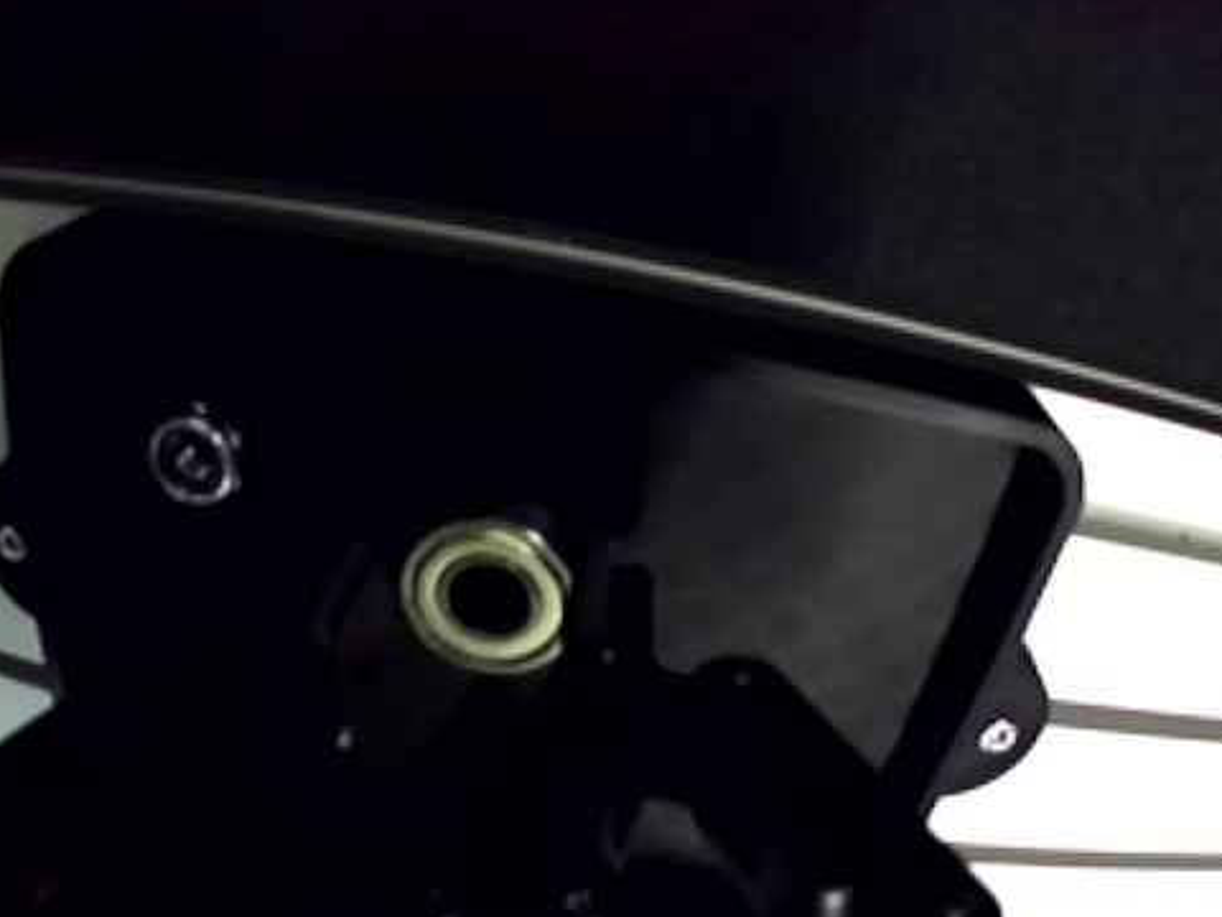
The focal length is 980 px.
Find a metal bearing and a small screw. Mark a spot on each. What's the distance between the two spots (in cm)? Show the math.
Metal bearing: pixel (469, 546), depth ~ 17.3 cm
Small screw: pixel (999, 737), depth ~ 19.7 cm
Gap in the image plane ~ 11.6 cm
Depth gap = 19.7 - 17.3 = 2.4 cm
Straight-line distance = sqrt(gap in the image plane**2 + depth gap**2) = sqrt(11.6**2 + 2.4**2) = 11.8 cm
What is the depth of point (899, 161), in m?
1.061
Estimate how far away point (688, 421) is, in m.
0.169
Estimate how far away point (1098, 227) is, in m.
1.083
